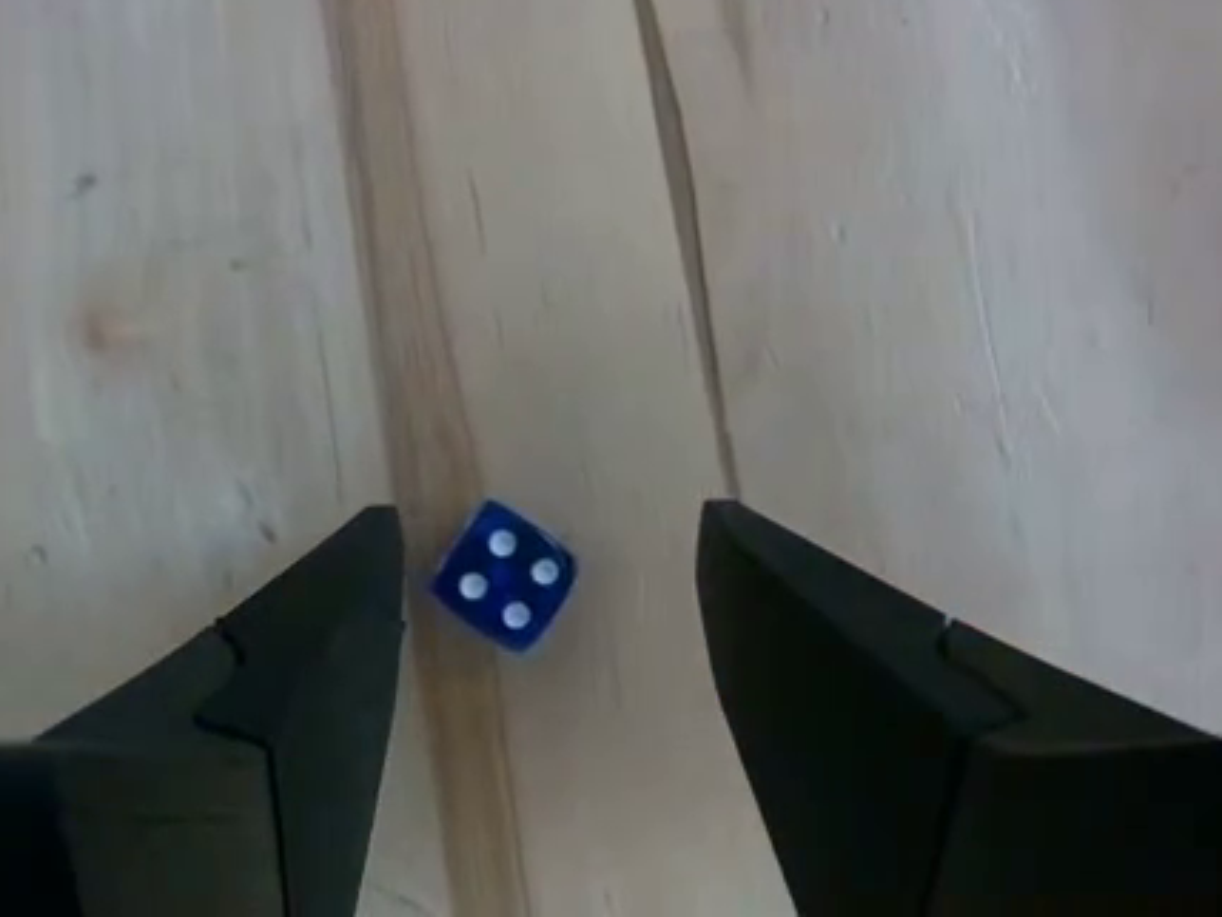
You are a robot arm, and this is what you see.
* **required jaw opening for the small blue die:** 0.6 inches
